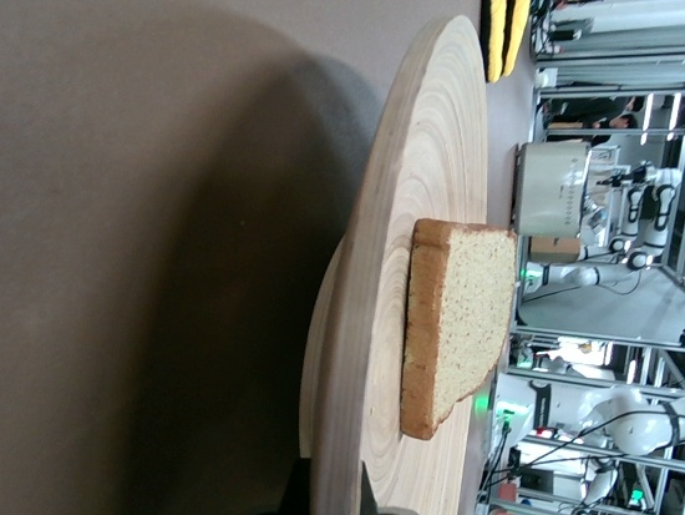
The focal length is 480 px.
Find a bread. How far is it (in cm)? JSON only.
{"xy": [462, 277], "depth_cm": 25.6}
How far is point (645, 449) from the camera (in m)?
1.11
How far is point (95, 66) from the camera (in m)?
0.09
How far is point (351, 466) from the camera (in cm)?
10.4
